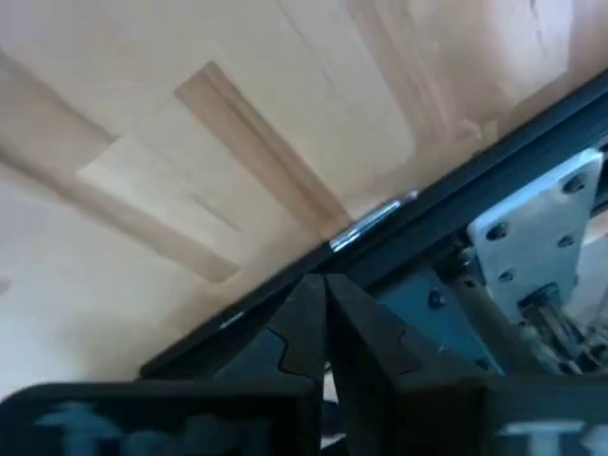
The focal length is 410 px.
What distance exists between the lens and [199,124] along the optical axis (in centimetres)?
10.2

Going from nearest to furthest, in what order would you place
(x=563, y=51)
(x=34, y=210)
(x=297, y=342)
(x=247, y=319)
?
(x=297, y=342) < (x=34, y=210) < (x=563, y=51) < (x=247, y=319)

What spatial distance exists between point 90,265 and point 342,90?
3.57 inches

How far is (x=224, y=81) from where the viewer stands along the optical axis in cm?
9.6

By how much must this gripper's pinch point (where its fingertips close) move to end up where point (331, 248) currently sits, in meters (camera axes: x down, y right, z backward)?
(-0.010, 0.003, -0.053)

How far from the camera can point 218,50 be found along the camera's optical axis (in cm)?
9.0

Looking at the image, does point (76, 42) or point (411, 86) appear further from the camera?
point (411, 86)

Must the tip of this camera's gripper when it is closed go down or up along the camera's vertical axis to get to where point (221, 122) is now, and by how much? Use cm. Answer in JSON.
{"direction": "up", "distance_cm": 4.5}

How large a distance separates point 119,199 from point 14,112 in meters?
0.033

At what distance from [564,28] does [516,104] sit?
2.6 cm

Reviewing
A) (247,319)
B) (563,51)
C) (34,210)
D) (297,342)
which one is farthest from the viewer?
(247,319)

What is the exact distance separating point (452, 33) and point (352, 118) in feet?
0.111

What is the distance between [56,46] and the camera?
7.8 centimetres

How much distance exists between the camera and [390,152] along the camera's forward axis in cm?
13.7

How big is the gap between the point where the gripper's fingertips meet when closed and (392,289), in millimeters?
41

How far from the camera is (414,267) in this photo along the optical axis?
0.143m

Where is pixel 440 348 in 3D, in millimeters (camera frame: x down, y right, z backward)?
(20, 22, -68)

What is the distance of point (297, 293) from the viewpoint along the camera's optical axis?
0.304 feet

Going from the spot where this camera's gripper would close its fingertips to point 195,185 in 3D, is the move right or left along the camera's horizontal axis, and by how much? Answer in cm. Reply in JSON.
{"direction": "left", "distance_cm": 3.8}

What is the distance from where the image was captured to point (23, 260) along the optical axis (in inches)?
4.44

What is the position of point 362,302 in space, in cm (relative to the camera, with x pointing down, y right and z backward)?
(1.5, 1.2, -8.7)

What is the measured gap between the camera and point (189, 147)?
106 millimetres

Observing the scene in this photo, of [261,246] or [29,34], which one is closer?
[29,34]

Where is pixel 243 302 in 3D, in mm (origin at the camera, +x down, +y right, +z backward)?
(30, -25, -170)

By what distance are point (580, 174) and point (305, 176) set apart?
0.098 meters

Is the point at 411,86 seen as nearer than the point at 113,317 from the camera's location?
Yes

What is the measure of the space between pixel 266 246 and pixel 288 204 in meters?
0.021
